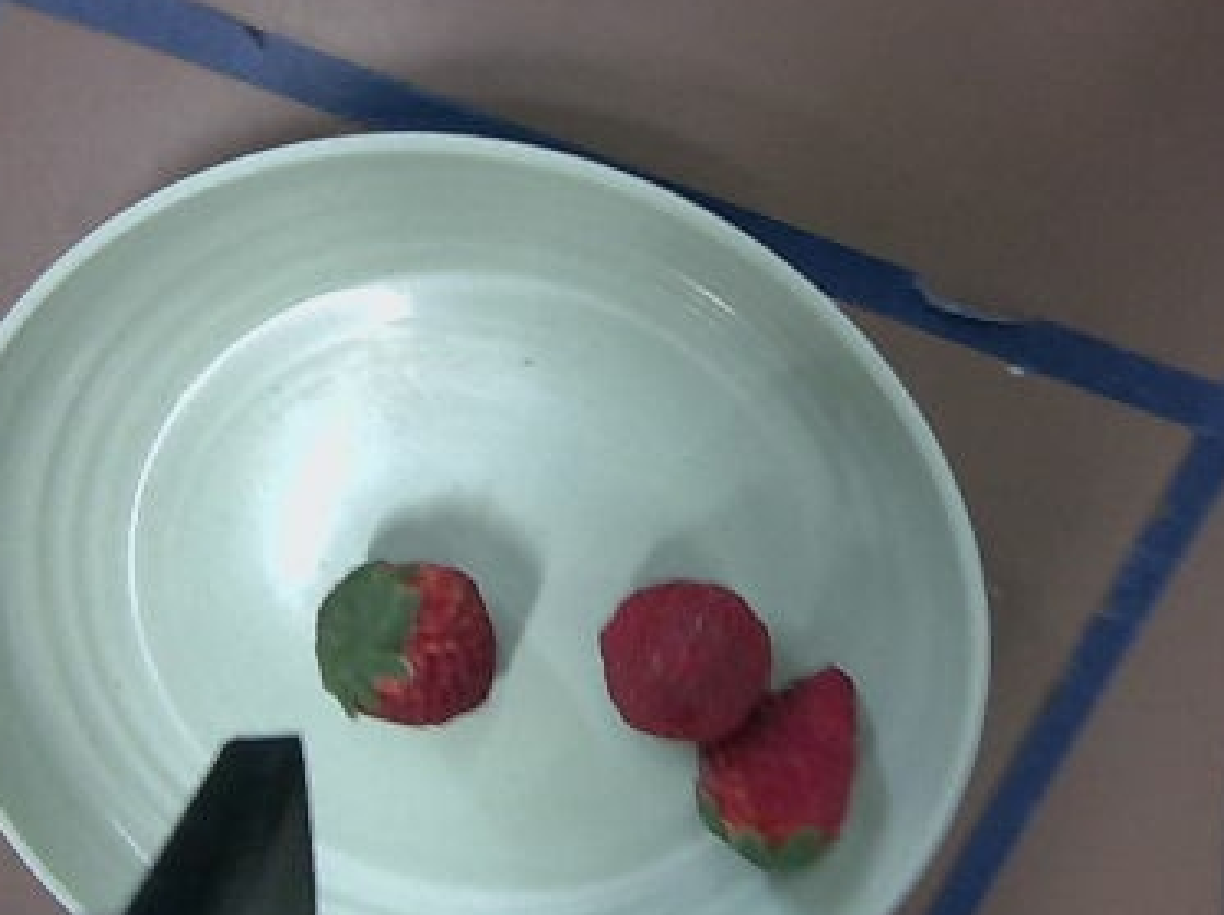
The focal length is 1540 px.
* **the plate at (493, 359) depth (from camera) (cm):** 27.6
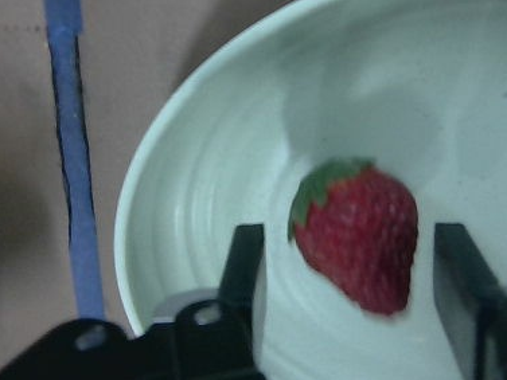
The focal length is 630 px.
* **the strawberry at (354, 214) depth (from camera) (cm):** 14.7
